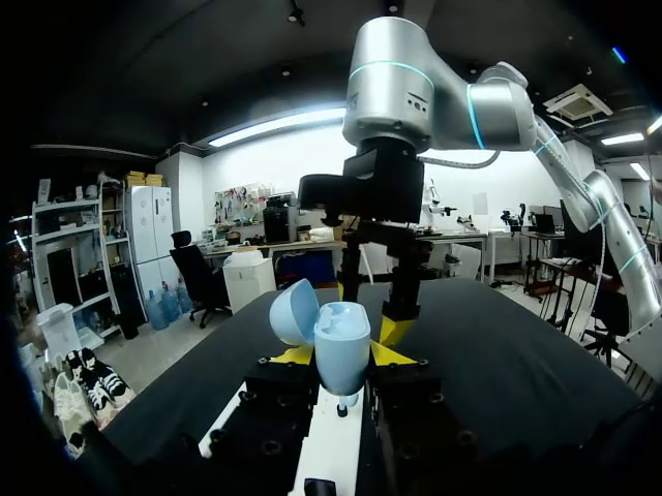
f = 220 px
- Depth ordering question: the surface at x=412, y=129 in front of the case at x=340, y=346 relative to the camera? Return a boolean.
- False
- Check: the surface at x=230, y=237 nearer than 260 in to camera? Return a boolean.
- True
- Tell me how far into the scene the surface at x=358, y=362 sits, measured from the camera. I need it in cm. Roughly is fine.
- 9 cm
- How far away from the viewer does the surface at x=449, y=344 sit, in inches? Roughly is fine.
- 12 in
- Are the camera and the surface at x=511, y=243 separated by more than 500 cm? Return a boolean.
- False
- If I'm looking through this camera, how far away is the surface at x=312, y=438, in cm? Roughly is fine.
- 16 cm
